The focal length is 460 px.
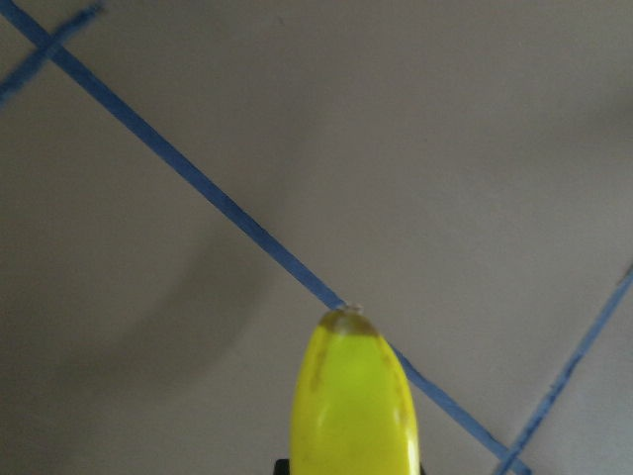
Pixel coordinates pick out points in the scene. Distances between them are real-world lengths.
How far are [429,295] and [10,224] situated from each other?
0.265 m

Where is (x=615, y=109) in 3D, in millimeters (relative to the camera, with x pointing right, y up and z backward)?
(236, 103, -361)

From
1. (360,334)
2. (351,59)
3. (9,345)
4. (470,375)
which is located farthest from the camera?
(470,375)

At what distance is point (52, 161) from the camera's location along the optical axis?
0.261 m

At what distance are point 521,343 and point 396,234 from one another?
0.432 feet

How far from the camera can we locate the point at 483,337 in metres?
0.336

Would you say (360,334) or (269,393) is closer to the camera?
(360,334)

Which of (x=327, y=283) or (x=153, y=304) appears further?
(x=327, y=283)

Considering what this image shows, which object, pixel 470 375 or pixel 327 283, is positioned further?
pixel 470 375

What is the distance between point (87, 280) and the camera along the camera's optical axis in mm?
268

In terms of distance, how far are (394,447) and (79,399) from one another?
19.6 centimetres

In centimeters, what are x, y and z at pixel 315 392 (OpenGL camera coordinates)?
(-0.1, -5.7, -17.3)

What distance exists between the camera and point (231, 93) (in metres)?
0.286

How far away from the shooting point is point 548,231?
1.143 ft

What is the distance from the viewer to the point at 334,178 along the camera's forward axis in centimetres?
30.4

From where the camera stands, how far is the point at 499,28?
1.089ft

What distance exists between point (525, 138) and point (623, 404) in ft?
0.758

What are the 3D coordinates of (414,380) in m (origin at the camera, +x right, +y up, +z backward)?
(0.069, -0.098, -0.323)

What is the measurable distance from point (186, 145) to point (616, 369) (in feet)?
1.213

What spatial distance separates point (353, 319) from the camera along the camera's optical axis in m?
0.198

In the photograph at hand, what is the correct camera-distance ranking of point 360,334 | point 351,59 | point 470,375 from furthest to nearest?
1. point 470,375
2. point 351,59
3. point 360,334

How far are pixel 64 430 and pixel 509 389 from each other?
11.84 inches

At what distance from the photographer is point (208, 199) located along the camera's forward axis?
0.932 feet
